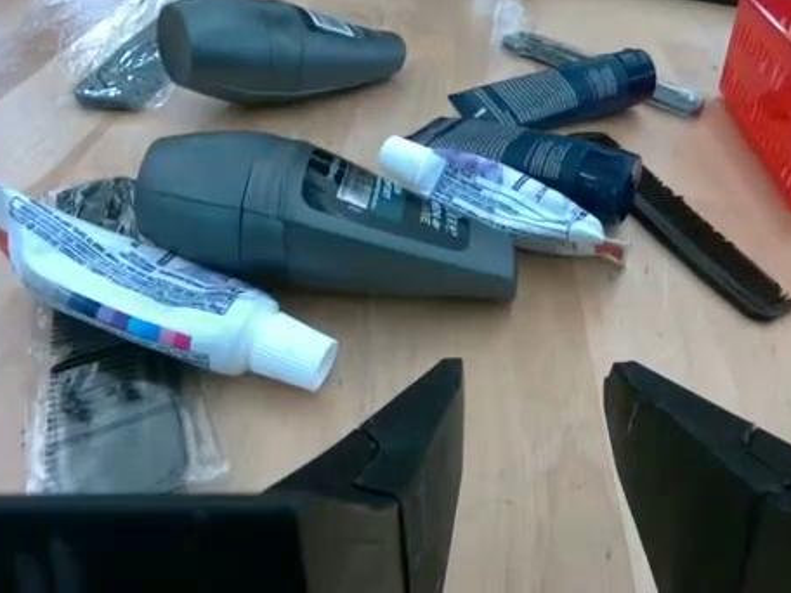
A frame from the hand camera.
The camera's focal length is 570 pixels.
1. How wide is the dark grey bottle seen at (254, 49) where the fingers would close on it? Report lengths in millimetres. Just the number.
44
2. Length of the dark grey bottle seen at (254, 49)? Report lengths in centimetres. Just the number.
10.3
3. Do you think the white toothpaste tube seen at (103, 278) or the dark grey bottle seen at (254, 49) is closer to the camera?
white toothpaste tube
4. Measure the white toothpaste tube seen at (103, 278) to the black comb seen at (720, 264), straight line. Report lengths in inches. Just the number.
7.9
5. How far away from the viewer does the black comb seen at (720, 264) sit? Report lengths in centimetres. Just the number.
21.6
